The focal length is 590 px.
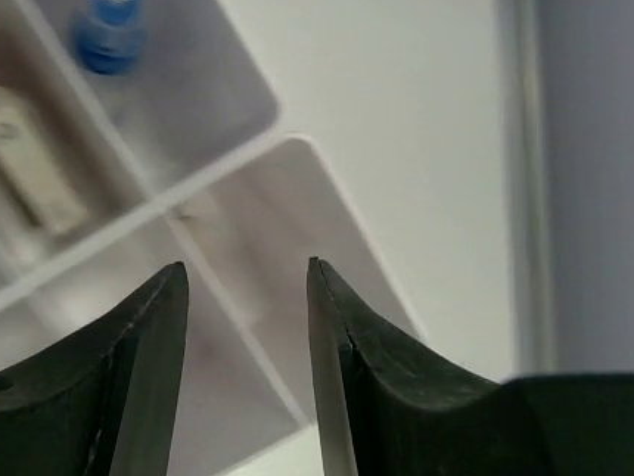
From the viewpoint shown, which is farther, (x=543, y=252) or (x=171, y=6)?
(x=543, y=252)

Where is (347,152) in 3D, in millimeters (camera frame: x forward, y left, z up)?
(344, -17, 51)

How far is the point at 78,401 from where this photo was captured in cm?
6.6

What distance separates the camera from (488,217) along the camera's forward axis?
39.1 centimetres

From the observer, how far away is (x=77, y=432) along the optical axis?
6.4 cm

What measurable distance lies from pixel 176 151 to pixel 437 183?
0.554ft

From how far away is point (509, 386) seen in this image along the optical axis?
0.116ft

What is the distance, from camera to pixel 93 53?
0.598 feet

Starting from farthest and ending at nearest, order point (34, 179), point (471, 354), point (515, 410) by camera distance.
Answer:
point (471, 354) > point (34, 179) > point (515, 410)

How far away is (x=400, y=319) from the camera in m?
0.207

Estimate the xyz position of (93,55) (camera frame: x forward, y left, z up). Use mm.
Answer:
(182, 73, 60)

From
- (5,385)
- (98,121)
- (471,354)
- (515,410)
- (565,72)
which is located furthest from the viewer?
(565,72)

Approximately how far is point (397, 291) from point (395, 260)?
162mm

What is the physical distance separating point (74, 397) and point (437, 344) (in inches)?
12.91

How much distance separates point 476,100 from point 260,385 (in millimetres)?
254

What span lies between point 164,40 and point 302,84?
14.0cm

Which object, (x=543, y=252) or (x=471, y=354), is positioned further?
(x=543, y=252)

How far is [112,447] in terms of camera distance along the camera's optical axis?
0.257ft

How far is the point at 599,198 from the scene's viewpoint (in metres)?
0.409

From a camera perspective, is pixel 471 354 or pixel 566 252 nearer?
pixel 471 354

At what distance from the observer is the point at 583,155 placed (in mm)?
417

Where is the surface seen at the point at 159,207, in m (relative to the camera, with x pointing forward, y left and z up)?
(0.183, 0.051, 0.010)

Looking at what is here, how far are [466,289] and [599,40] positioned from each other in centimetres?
19.2
